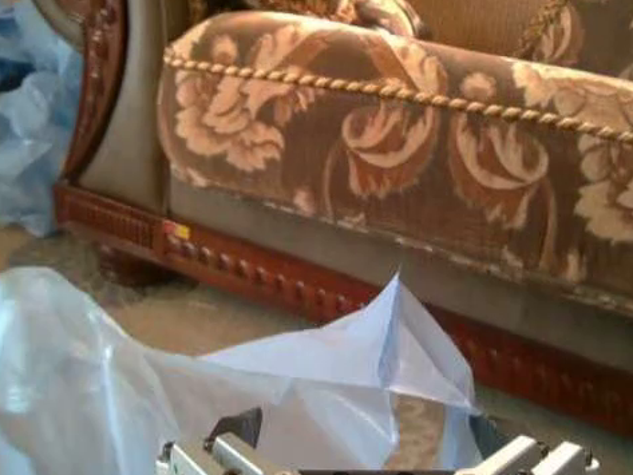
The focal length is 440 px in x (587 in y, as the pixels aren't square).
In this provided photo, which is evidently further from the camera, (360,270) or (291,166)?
(360,270)

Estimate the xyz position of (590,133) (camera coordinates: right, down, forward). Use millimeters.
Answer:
(359, -103, 555)

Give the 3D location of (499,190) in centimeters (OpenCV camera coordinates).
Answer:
(25.2, -4.8, 58.9)

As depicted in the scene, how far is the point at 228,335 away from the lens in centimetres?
89.4

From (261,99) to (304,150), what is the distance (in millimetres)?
87

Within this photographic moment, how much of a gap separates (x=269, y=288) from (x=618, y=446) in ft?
2.29

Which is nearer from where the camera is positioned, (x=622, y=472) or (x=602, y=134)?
(x=602, y=134)

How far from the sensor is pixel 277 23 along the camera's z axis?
0.71m

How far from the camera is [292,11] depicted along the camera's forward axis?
808 millimetres

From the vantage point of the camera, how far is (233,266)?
0.85m

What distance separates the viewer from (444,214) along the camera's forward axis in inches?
24.24

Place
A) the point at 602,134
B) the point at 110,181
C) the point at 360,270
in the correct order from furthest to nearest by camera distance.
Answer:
the point at 110,181 > the point at 360,270 > the point at 602,134

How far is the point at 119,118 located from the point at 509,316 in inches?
29.55

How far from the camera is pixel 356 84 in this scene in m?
0.64

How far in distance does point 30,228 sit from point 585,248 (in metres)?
1.17

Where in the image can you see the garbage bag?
(83, 406)

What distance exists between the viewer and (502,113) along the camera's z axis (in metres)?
0.58

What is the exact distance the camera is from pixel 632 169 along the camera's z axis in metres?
0.54
